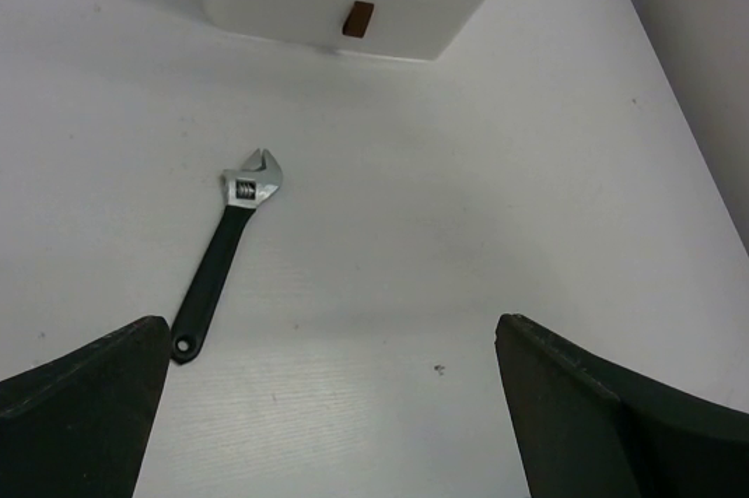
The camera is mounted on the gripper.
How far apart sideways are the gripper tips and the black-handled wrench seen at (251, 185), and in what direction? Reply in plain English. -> The sideways correction needed to align the end effector with the black-handled wrench seen at (251, 185) is 7.5cm to the left.
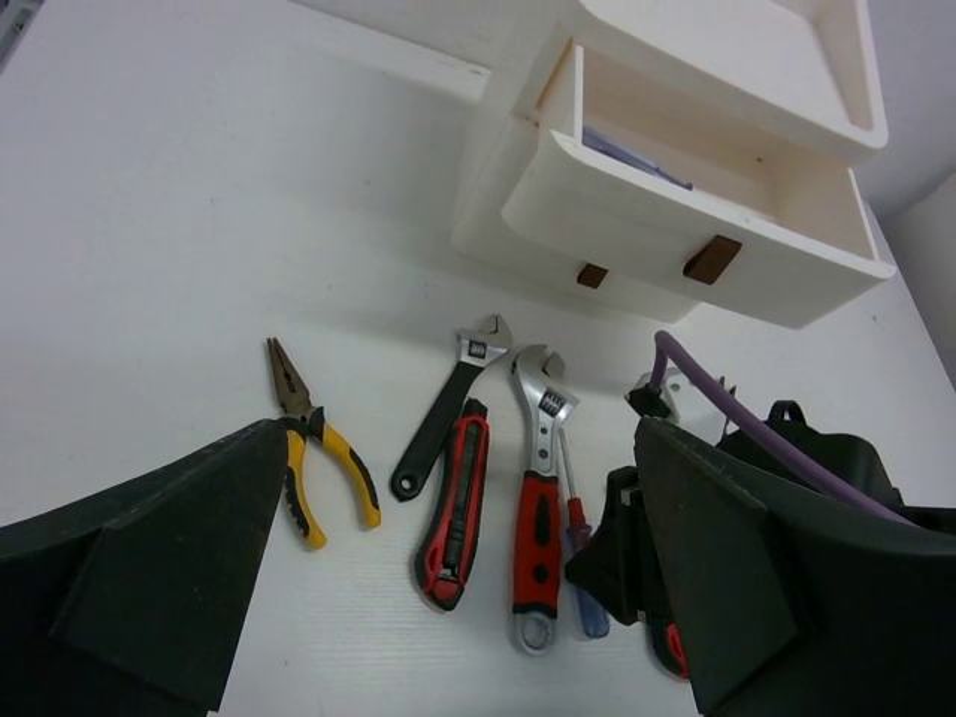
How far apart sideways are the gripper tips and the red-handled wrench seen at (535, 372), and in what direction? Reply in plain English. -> The sideways correction needed to align the end effector with the red-handled wrench seen at (535, 372) is 5.2cm to the right.
